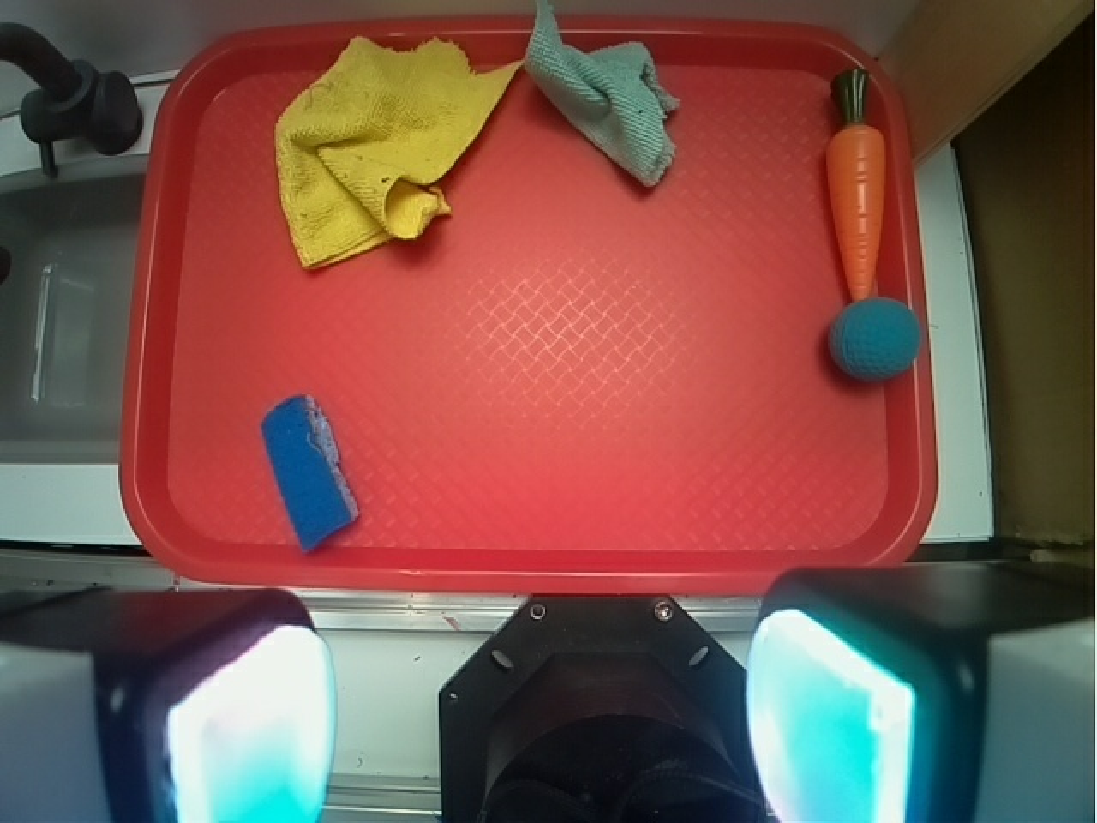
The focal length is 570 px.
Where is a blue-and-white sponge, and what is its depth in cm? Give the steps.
Pixel: (311, 470)
Opposite edges: (286, 401), (330, 535)
Size in the image = sqrt((330 - 286)**2 + (535 - 401)**2) = 141 px
Physical size ~ 7.1 cm
Depth = focal length * physical size / size in the image = 570 * 7.1 / 141 = 28.7 cm
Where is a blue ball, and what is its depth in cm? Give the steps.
Pixel: (873, 338)
Opposite edges: (832, 351), (920, 327)
Size in the image = sqrt((920 - 832)**2 + (351 - 327)**2) = 91 px
Physical size ~ 4.2 cm
Depth = focal length * physical size / size in the image = 570 * 4.2 / 91 = 26.3 cm
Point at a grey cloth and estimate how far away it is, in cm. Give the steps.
Pixel: (605, 88)
Opposite edges: (569, 120), (640, 43)
Size in the image = sqrt((640 - 569)**2 + (120 - 43)**2) = 105 px
Physical size ~ 5.5 cm
Depth = focal length * physical size / size in the image = 570 * 5.5 / 105 = 29.9 cm
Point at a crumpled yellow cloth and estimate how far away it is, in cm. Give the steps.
Pixel: (376, 151)
Opposite edges: (315, 268), (422, 43)
Size in the image = sqrt((422 - 315)**2 + (268 - 43)**2) = 249 px
Physical size ~ 14.0 cm
Depth = focal length * physical size / size in the image = 570 * 14.0 / 249 = 32.0 cm
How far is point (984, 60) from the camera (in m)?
0.230
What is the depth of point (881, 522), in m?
0.286
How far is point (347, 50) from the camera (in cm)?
29.3
